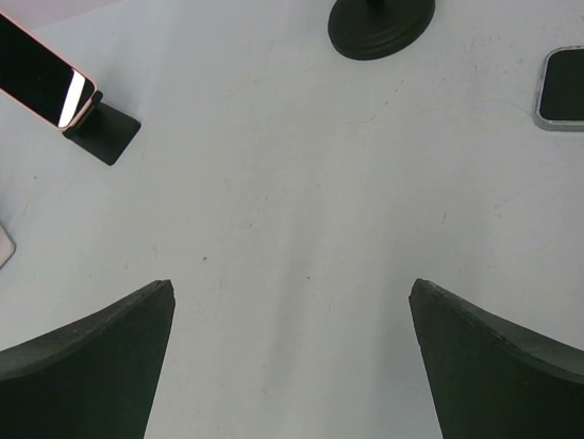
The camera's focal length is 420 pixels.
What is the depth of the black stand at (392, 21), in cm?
44.9
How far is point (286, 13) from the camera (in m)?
0.506
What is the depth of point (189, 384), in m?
0.369
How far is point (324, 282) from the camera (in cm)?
35.3
